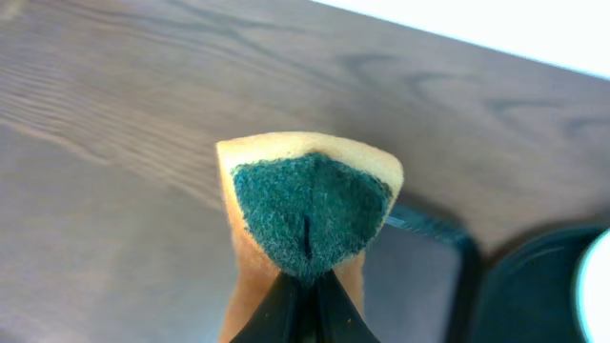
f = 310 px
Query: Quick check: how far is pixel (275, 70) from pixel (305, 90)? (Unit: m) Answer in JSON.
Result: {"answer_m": 0.053}
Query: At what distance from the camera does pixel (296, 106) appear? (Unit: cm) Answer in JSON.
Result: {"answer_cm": 40.6}
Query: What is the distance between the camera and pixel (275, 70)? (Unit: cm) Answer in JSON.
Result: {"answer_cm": 42.9}
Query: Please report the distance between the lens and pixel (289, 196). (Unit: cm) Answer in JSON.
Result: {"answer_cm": 8.6}
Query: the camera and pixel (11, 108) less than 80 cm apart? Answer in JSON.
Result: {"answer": true}
